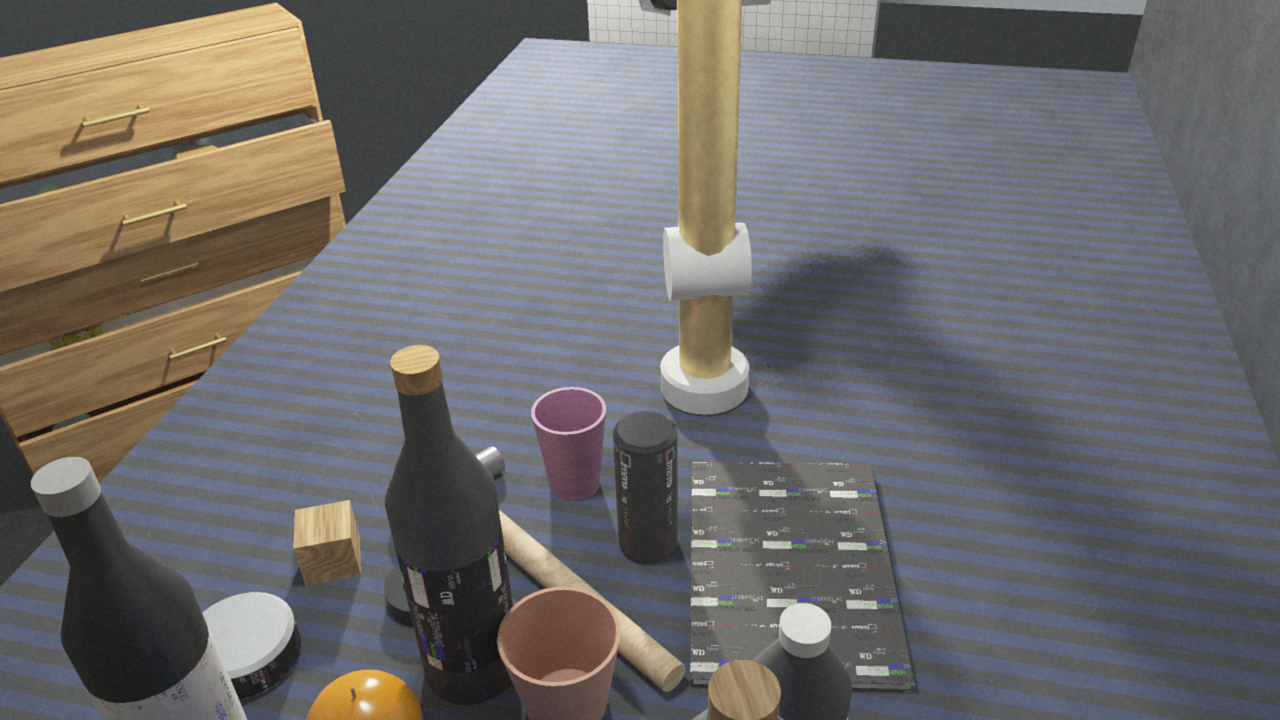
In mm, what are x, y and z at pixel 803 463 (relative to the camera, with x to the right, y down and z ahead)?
(157, 99, 986)

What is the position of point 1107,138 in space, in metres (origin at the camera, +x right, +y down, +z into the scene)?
(0.717, -0.340, 1.578)

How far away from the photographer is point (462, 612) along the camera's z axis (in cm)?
72.8

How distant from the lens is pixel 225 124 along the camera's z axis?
2073mm

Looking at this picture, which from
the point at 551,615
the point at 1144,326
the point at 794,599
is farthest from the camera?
the point at 1144,326

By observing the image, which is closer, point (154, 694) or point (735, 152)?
point (154, 694)

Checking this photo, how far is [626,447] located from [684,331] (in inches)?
9.35

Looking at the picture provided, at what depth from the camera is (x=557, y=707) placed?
28.66 inches

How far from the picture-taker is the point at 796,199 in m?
1.443

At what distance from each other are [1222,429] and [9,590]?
1.144 metres

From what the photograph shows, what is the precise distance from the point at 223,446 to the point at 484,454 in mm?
280

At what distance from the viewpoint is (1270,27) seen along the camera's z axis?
1145mm

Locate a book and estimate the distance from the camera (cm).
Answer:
(789,559), 88.7 cm

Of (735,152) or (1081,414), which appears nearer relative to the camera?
(735,152)

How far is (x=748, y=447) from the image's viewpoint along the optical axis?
102.2 centimetres

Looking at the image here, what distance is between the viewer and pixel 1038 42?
4298 mm

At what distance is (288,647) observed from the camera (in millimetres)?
805

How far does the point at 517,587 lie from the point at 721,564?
0.578 feet
